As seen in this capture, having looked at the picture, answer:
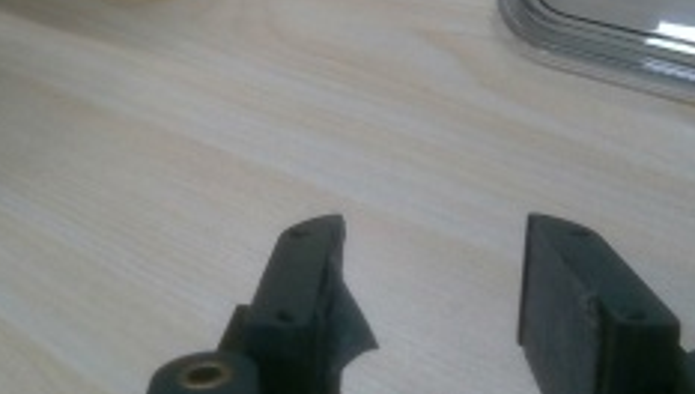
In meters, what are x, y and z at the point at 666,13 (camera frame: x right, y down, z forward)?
(0.097, -0.055, 0.193)

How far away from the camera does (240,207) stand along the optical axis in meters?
0.202

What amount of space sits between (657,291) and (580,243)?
2.93 inches

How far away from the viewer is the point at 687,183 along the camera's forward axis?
162 mm

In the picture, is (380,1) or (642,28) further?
(380,1)

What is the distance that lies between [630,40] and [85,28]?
0.221 m

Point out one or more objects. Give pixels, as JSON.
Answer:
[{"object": "clear plastic tray", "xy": [666, 31]}]

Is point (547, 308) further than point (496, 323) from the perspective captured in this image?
No

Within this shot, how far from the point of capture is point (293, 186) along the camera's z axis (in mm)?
200

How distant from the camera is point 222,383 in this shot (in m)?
0.068

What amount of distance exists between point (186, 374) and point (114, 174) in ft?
0.561

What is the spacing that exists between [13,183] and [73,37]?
79 millimetres

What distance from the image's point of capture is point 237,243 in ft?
0.635

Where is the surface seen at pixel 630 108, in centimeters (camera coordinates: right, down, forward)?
(8.0, -2.5, 18.0)

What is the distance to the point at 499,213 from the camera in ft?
0.568

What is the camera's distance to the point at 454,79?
20.6 cm

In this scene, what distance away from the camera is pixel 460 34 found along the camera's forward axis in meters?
0.218

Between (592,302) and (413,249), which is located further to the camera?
(413,249)
